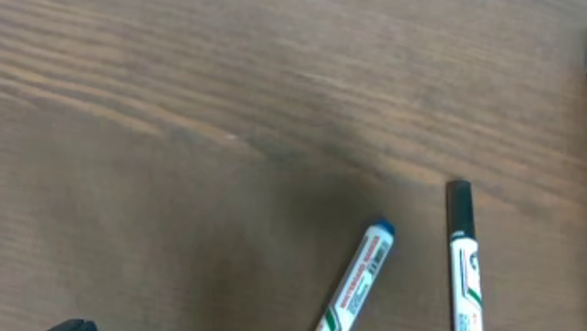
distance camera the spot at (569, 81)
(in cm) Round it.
39
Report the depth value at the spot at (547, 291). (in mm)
304
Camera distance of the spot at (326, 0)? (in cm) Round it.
40
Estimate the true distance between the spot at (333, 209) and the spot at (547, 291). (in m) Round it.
0.13
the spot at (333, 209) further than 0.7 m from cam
No.
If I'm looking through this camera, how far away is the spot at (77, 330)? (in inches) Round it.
4
